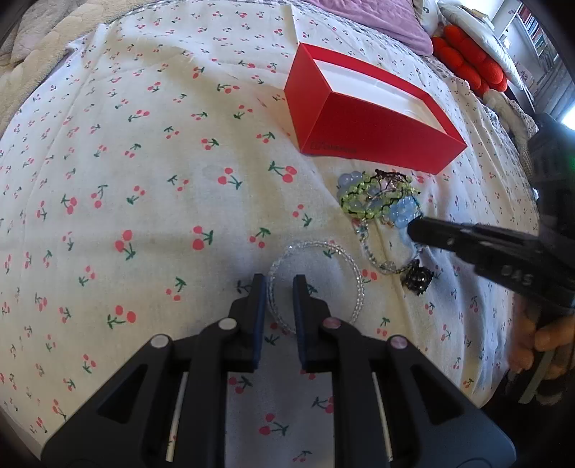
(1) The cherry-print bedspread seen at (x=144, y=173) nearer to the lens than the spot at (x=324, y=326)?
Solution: no
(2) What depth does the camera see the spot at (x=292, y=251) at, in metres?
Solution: The camera is 0.129 m from the spot at (x=292, y=251).
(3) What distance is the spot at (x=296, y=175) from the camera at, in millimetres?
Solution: 145 mm from the camera.
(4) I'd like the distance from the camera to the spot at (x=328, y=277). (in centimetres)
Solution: 12.9 cm or so.
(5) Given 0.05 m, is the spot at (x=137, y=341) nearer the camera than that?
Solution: no
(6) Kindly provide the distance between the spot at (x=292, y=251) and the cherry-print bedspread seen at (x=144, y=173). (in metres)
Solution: Estimated: 0.108 m.
